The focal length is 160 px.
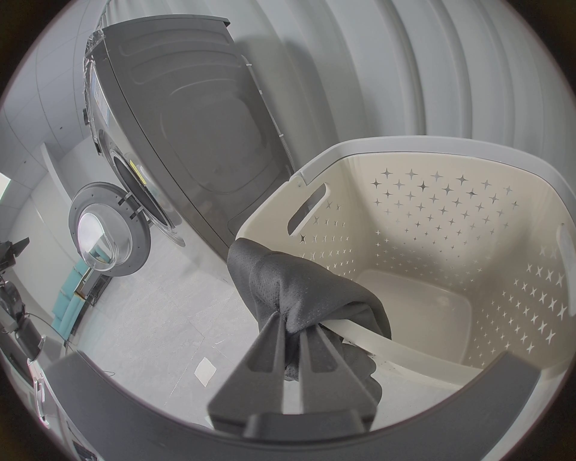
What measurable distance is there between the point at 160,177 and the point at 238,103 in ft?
0.890

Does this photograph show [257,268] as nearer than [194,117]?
Yes

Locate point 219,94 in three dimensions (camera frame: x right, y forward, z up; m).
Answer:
(-0.160, 0.270, 0.312)

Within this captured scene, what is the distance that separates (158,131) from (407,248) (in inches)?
21.46

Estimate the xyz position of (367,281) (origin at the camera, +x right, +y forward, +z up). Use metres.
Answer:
(0.219, 0.395, -0.145)

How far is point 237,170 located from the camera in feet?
1.110

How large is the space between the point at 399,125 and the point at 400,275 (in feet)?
1.520

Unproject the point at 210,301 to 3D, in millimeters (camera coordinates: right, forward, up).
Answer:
(-325, 571, -299)

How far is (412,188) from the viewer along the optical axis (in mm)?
217

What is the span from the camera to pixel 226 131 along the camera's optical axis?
301 mm

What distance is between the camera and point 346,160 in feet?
0.795

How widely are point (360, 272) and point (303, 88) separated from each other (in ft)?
2.178

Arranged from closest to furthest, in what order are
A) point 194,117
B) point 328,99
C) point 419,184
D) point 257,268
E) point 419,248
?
point 257,268
point 419,184
point 194,117
point 419,248
point 328,99

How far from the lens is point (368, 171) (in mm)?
245

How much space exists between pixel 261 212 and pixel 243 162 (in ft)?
0.813

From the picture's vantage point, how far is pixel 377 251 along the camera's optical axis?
360 millimetres

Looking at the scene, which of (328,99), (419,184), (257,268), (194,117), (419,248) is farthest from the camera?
(328,99)

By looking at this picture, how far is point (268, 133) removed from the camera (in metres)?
0.413

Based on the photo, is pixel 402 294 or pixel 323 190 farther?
pixel 402 294

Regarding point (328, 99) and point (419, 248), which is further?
point (328, 99)

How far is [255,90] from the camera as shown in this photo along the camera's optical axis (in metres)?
0.354

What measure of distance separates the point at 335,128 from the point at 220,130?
374 mm

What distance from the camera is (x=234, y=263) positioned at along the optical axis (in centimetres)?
11.6
